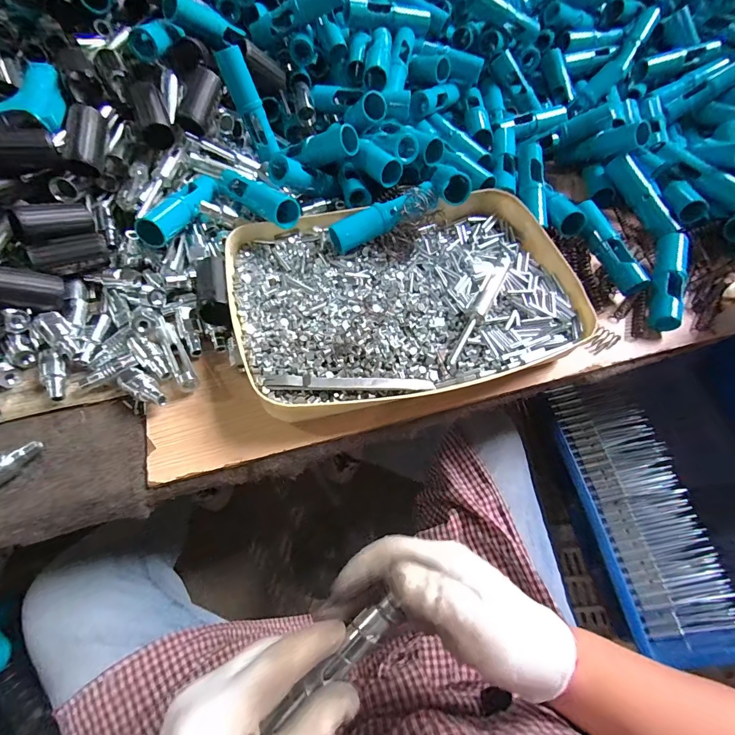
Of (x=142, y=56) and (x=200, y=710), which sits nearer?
(x=200, y=710)

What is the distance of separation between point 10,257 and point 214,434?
0.277 meters

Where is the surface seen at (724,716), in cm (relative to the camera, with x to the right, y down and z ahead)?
(22.8, 22.3, 24.3)

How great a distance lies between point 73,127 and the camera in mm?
380

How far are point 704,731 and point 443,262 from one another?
406 mm

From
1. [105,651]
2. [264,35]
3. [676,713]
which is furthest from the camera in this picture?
[264,35]

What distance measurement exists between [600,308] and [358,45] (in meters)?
0.461

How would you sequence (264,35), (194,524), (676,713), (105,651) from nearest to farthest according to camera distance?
1. (676,713)
2. (105,651)
3. (264,35)
4. (194,524)

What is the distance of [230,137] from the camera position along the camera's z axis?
0.463 m

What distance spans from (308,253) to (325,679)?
0.355 meters

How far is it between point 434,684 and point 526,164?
55.4 cm

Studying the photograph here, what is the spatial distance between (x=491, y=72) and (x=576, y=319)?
444mm

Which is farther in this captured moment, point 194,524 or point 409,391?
point 194,524

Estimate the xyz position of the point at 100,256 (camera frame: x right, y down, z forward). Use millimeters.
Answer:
(-284, -118, 406)

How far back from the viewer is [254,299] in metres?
0.358

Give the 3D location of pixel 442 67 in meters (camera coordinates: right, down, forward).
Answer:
(0.100, -0.398, 0.505)

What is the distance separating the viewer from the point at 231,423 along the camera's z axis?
340 mm

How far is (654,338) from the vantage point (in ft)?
1.394

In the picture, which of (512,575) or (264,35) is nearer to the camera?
(512,575)

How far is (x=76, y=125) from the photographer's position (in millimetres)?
381

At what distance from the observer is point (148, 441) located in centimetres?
33.0

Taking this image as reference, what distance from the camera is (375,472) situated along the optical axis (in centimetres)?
89.9

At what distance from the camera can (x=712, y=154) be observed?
0.495m
